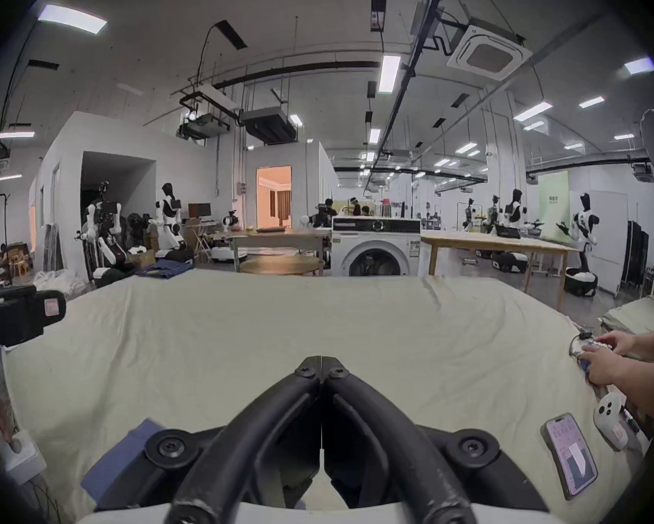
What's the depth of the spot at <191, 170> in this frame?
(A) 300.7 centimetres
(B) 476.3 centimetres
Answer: (B)
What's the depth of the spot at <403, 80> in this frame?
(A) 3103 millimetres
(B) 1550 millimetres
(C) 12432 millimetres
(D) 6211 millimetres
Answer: (A)
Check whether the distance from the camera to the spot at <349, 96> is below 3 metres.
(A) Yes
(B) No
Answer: (B)
